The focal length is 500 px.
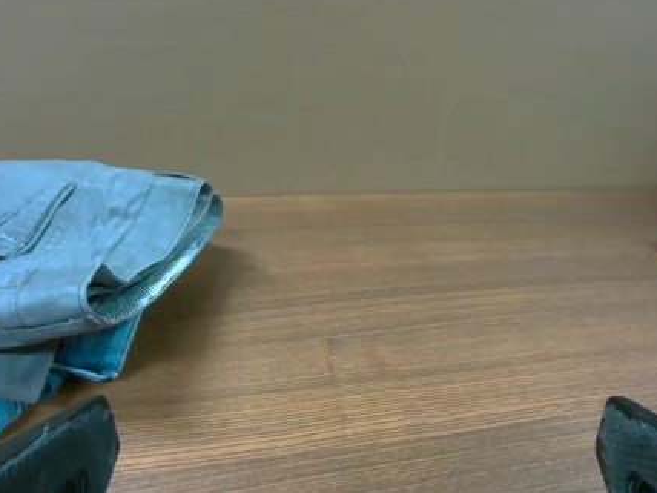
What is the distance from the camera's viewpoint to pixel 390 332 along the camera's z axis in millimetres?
397

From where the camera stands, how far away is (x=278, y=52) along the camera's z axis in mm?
539

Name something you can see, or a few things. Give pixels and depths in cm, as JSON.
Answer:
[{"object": "brown wall", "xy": [361, 74], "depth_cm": 56.4}]

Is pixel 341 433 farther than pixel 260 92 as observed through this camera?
No

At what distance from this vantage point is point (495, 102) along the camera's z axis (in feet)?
1.988

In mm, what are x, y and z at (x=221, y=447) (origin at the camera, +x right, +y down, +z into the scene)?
(-63, 119, 298)

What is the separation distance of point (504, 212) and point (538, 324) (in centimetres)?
22.9

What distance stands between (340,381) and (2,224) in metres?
0.271

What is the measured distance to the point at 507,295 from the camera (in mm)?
451

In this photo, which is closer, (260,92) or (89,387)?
(89,387)

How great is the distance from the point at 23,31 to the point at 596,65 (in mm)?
638

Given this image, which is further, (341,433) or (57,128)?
(57,128)

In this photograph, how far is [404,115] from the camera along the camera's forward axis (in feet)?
1.960

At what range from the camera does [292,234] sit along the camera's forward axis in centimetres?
53.5

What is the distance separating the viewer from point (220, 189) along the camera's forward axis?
609mm

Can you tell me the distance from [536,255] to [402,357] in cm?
23.3

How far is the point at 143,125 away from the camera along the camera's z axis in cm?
55.7

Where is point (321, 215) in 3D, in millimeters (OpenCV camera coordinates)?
(-7, -35, 576)
